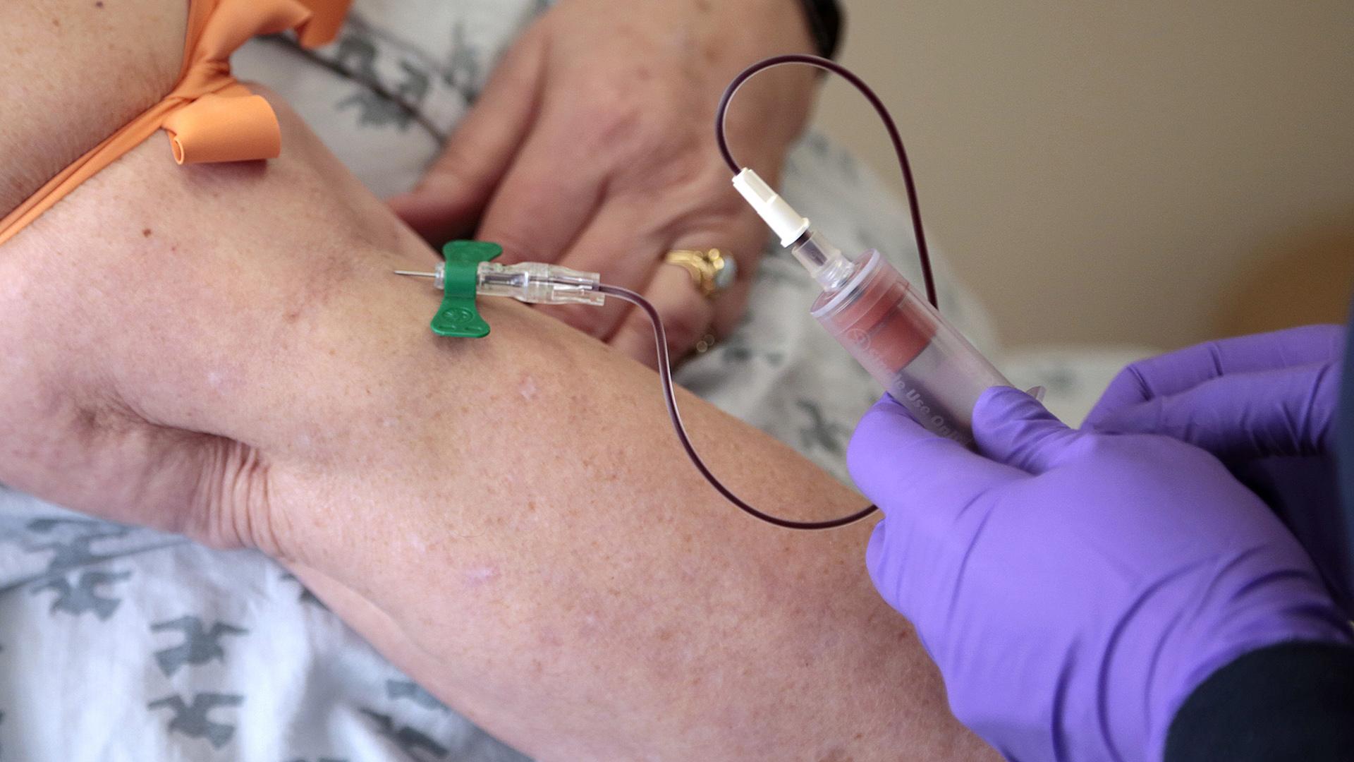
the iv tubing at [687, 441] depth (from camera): 29.3 cm
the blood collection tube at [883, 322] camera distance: 28.6 cm
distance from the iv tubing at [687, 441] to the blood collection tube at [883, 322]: 5.4 cm
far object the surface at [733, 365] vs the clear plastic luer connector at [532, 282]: the surface at [733, 365]
